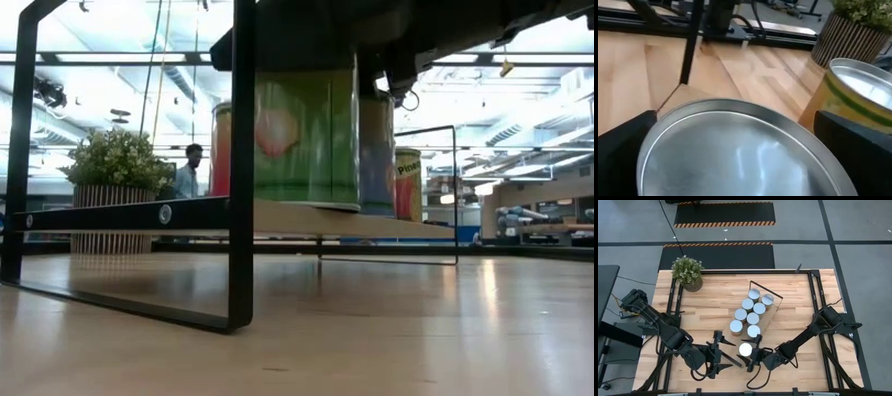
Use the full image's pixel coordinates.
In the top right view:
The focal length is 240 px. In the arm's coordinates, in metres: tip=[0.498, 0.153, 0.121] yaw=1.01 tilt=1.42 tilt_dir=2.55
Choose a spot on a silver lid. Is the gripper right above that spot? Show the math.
Silver lid: at (738, 157)
Going straight down, the gripper lands at: (740, 118)
Error right in the picture ≈ -0.002 m
Error up in the picture ≈ -0.021 m
Picture right, in the arm's axes = (cos(yaw), sin(yaw)) = (cos(1.01), sin(1.01)) = (0.532, 0.847)
Picture up, in the arm's axes = (-sin(yaw), cos(yaw)) = (-0.847, 0.532)
Move = error right · picture right + error up · picture up = -0.002 · (0.532, 0.847) + (-0.021) · (-0.847, 0.532) = (0.017, -0.013) m
Goal = tip + move = (0.498, 0.153) + (0.017, -0.013) = (0.515, 0.140) m
Distance to move = √(0.017² + (-0.013)²) = 0.021 m
Lined up (within 0.02 m)? 0.021 ≥ 0.02, so no
